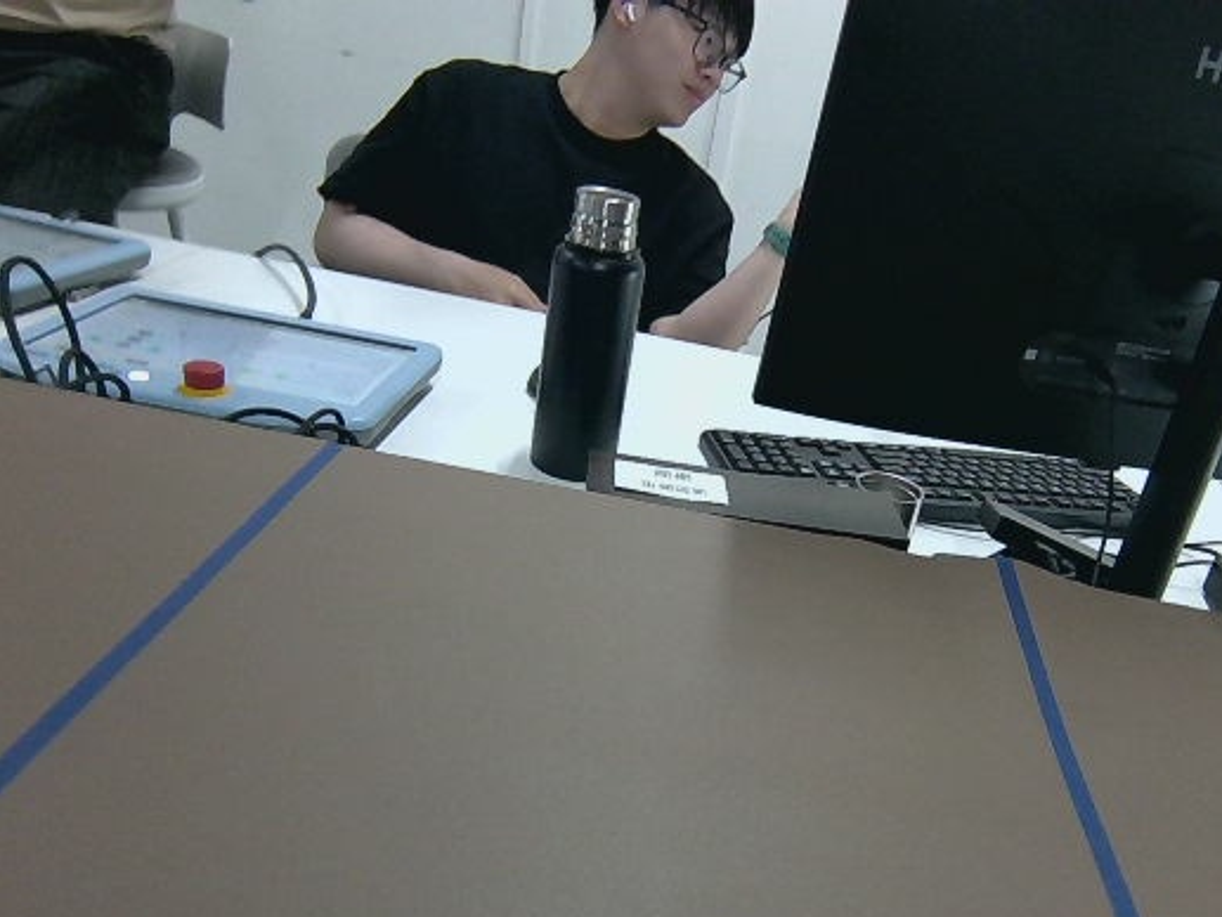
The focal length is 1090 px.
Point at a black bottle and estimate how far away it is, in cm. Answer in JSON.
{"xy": [599, 265], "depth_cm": 81.1}
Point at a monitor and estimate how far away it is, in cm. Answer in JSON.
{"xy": [1034, 178], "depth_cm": 67.4}
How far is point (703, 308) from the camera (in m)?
1.402
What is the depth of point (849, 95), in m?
0.641
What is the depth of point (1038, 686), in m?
0.549
